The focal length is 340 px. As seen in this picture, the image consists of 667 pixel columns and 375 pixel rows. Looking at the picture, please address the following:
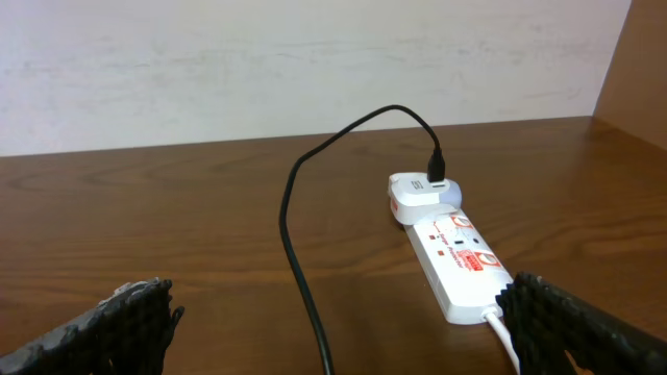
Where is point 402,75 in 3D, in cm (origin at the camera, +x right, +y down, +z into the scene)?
(12.5, -19.1, 58.3)

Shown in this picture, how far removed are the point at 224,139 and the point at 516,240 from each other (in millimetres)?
488

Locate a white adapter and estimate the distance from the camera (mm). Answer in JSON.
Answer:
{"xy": [417, 194], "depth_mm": 346}

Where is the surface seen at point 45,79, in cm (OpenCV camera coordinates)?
(-45.4, -16.9, 53.3)

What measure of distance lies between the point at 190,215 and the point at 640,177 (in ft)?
1.961

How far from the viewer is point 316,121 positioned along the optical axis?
2.008ft

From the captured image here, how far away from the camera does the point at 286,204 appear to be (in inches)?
16.67

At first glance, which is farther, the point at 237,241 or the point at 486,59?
the point at 486,59

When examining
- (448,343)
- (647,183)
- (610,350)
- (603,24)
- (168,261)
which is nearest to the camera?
(610,350)

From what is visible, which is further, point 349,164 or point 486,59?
point 486,59

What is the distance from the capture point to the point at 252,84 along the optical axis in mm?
569

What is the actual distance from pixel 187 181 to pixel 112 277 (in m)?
0.186

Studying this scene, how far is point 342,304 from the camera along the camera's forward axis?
29.3cm

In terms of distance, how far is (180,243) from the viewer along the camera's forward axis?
1.226 feet

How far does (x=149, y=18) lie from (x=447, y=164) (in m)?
0.498

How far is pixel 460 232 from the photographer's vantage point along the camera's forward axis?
0.331 meters

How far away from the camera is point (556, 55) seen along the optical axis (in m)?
0.587

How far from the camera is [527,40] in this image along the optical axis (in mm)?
569
